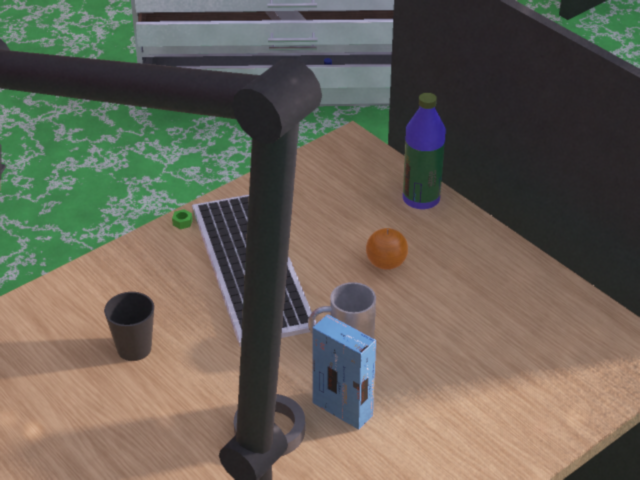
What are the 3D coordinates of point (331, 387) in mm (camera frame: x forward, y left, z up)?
(1984, -17, -220)

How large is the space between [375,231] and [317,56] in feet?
5.25

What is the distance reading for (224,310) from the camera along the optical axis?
2194 mm

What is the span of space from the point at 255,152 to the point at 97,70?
0.24 meters

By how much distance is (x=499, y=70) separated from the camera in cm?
236.0

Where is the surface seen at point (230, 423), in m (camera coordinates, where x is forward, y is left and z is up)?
(2.009, 0.135, -0.277)

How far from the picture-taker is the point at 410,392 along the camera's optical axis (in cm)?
205.7

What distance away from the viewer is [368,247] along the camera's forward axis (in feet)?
7.37

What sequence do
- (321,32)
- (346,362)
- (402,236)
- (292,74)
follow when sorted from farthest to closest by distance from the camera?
1. (321,32)
2. (402,236)
3. (346,362)
4. (292,74)

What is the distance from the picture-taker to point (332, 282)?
224.6 centimetres

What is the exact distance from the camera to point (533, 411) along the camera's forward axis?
2028 millimetres

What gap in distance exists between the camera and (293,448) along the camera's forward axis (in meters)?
1.97

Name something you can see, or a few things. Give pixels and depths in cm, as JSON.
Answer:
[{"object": "cup", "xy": [131, 324], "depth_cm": 213.0}, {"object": "nut", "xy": [182, 219], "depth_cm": 234.4}]

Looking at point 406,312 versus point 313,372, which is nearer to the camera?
point 313,372

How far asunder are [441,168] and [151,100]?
98.6 centimetres

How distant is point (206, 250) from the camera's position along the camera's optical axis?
230.4 cm

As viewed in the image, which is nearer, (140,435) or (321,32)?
(140,435)

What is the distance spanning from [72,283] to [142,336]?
237mm
